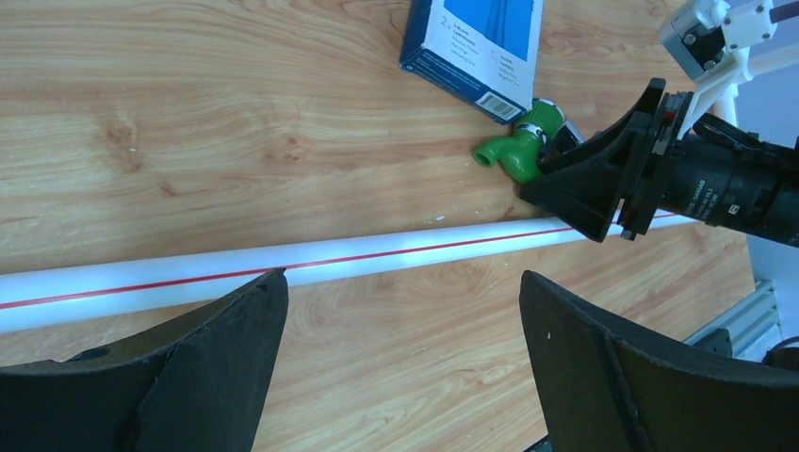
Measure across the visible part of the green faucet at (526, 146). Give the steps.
Real size ≈ 7.0 cm
Opposite edges: (502, 166), (564, 115)
Size in pixels = sqrt((564 - 502)^2 + (166 - 115)^2) = 80 px
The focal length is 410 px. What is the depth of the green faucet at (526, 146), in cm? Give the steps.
Depth = focal length * real size / size in pixels = 410 * 7.0 / 80 = 35.9 cm
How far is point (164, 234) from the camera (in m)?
0.222
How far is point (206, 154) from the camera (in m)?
0.236
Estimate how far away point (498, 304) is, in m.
0.347
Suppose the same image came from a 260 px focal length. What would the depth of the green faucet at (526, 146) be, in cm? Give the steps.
Depth = focal length * real size / size in pixels = 260 * 7.0 / 80 = 22.8 cm
